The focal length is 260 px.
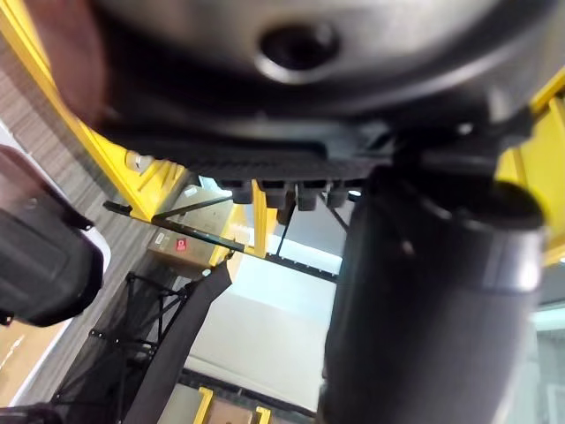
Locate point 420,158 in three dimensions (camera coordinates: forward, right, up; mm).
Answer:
(48, 23, 12)

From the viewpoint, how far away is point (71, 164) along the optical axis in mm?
1027

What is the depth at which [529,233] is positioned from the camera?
1.55 inches

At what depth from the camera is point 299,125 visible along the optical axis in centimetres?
4.6

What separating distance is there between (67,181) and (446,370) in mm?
1354

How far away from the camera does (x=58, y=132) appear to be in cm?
92.8

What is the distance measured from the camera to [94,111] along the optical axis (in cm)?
4.4

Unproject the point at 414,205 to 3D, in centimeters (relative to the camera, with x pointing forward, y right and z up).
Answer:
(4.5, 2.1, 0.3)

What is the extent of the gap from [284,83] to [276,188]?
0.07 metres

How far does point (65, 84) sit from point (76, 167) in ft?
4.33

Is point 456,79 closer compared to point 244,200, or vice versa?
point 456,79

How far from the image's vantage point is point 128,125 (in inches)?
1.77

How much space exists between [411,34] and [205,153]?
44mm

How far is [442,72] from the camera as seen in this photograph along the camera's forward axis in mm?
40

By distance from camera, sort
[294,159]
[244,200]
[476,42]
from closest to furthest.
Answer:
1. [476,42]
2. [294,159]
3. [244,200]

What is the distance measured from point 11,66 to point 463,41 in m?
1.13

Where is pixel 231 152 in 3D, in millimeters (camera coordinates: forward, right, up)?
(58, -13, 16)

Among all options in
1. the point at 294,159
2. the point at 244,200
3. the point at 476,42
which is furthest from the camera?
the point at 244,200

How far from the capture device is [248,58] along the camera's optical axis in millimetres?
41

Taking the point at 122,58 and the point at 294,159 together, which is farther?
the point at 294,159

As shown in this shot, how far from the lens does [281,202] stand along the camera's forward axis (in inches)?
5.74

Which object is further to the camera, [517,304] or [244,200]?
[244,200]
